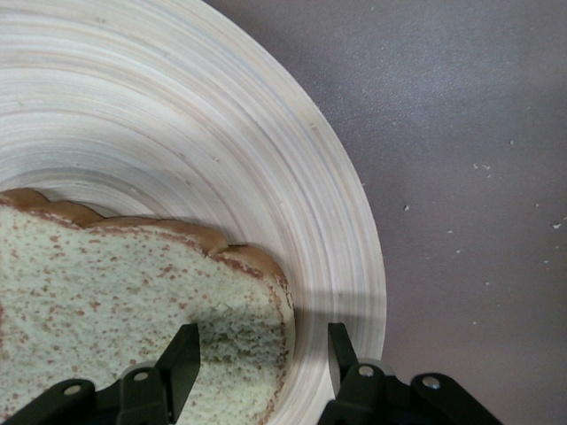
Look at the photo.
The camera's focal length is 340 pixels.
[INFO] the bread located at (115, 283) separation from fingertips: 7.2 cm
[INFO] side shift to align with the plate located at (177, 134): left by 3.5 cm
[INFO] Vertical fingertip aim correction toward the plate located at (177, 134) (wrist cam): up
[INFO] the plate located at (177, 134) z-depth: 14.6 cm
